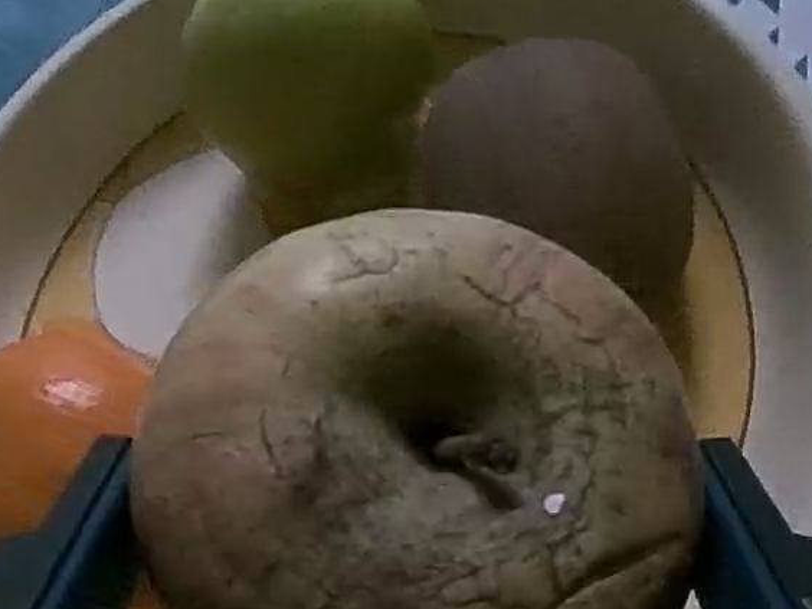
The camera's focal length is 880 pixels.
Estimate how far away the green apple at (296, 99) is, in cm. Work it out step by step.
Real size ≈ 5.0 cm
Edge pixels: (223, 153), (422, 9)
Apparent size = sqrt((422 - 223)^2 + (153 - 9)^2) = 246 px
Distance = focal length * real size / apparent size = 880 * 5.0 / 246 = 17.9 cm
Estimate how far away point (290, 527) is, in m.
0.082
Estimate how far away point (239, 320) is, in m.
0.095
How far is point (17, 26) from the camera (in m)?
0.277
